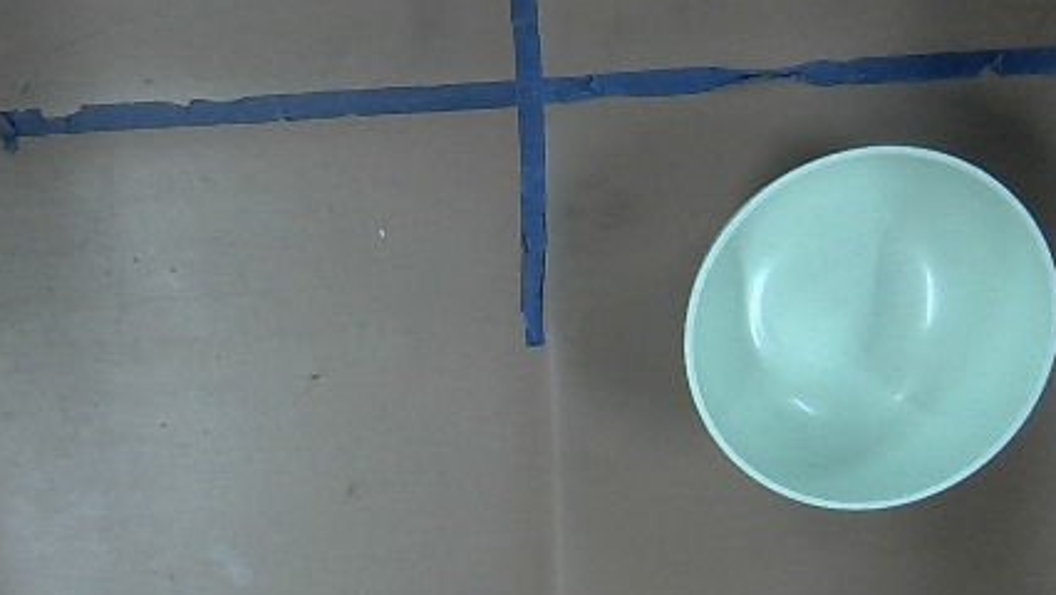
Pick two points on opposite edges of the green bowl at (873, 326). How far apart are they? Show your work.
Real size ~ 13.8 cm
Edges: (871, 147), (871, 509)
Size in pixels = 509 - 147 = 362 px
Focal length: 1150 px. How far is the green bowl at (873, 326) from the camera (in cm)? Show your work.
Depth = focal length * real size / size in pixels = 1150 * 13.8 / 362 = 43.8 cm
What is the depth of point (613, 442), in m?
0.484
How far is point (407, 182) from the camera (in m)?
0.453
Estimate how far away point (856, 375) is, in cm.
47.0
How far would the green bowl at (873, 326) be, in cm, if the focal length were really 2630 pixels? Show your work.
Depth = focal length * real size / size in pixels = 2630 * 13.8 / 362 = 100.3 cm
